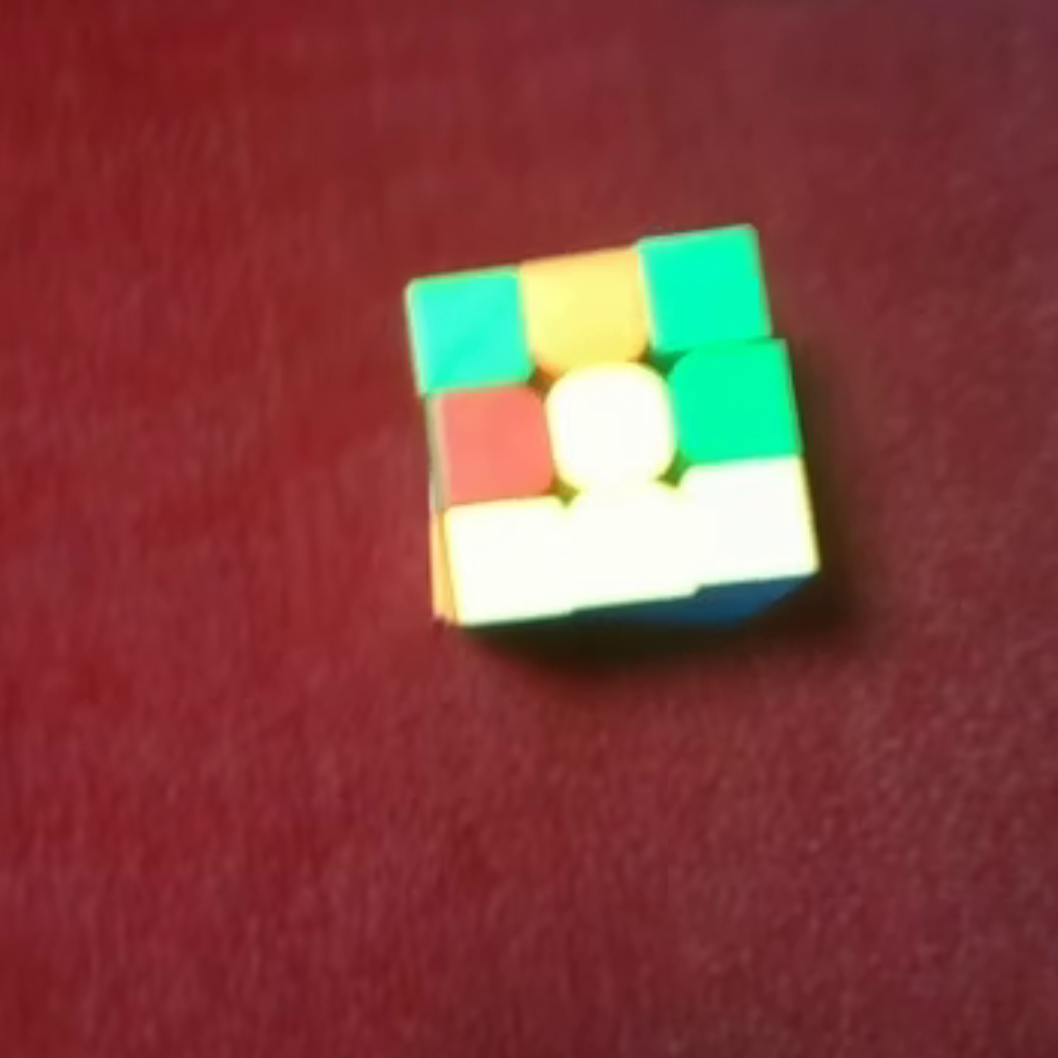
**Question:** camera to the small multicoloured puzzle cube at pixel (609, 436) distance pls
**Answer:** The camera is 0.278 m from the small multicoloured puzzle cube at pixel (609, 436).

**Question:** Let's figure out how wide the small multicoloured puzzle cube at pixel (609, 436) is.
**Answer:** 0.055 m

